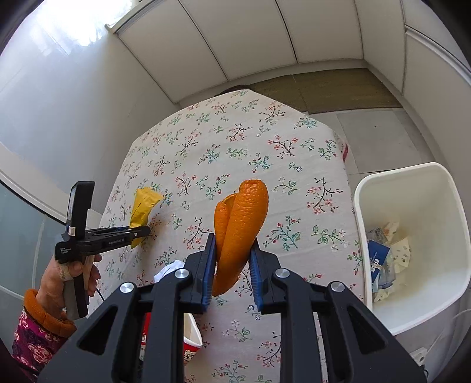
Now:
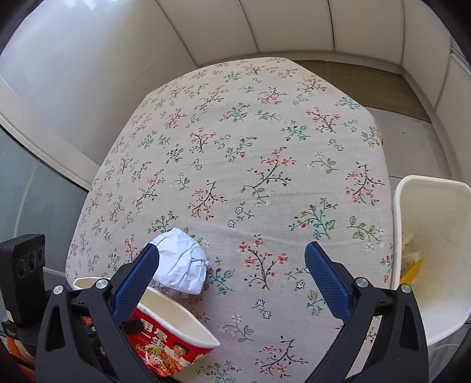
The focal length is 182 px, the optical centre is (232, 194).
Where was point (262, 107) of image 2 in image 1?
[231, 145]
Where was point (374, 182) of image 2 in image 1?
[332, 192]
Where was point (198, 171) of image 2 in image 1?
[186, 210]
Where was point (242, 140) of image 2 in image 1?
[217, 179]
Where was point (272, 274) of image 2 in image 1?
hidden
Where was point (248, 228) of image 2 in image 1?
hidden
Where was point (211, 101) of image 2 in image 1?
[189, 146]
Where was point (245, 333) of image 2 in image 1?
[243, 334]
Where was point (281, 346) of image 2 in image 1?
[275, 340]
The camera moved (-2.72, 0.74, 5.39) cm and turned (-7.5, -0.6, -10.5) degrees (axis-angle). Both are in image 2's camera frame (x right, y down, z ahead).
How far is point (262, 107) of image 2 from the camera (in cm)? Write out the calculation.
In image 1: (231, 145)
Lens distortion: too large to triangulate
Estimated depth ≈ 27.7 cm
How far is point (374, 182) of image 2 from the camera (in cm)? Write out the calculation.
In image 1: (332, 192)
Lens distortion: too large to triangulate
Estimated depth ≈ 16.6 cm
